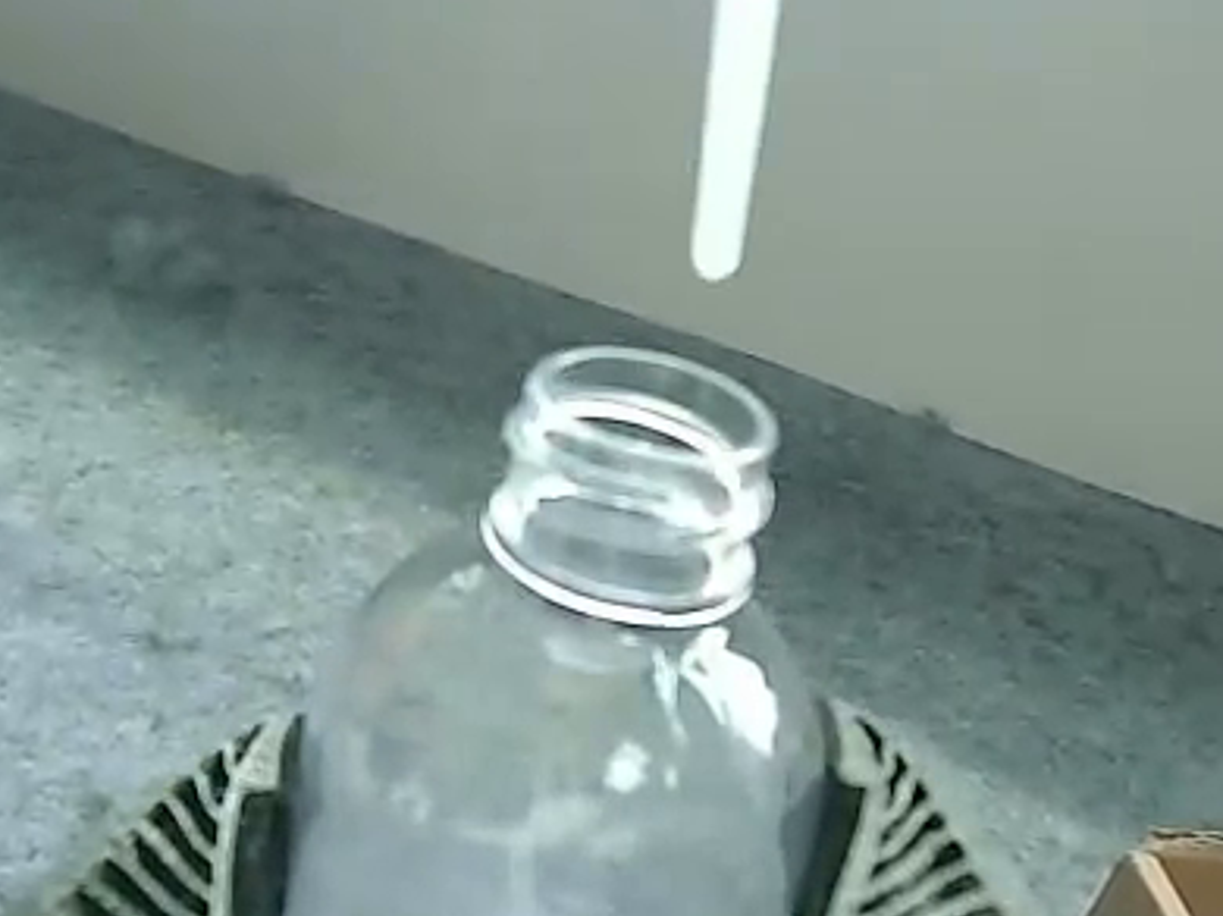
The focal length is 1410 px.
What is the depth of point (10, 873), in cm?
25.2
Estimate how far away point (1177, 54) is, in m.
0.393
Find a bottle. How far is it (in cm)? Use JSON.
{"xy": [562, 741], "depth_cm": 10.0}
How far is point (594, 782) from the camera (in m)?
0.099
